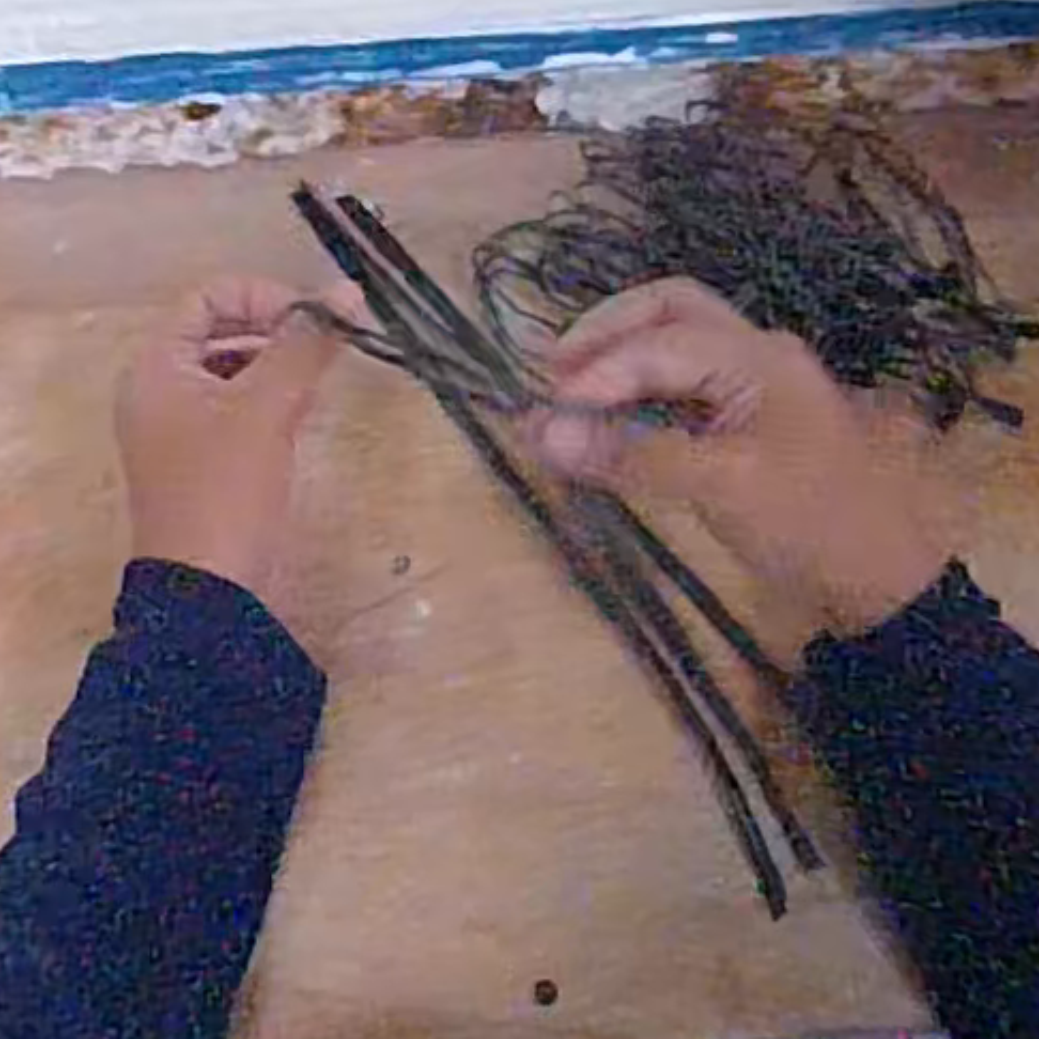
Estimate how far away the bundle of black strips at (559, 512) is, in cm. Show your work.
Edges: (309, 183), (819, 869)
True size: about 32.2 cm
Size in pixels = sqrt((819 - 309)^2 + (869 - 183)^2) = 855 px
Focal length: about 1290 px
Depth = focal length * true size / size in pixels = 1290 * 32.2 / 855 = 48.6 cm
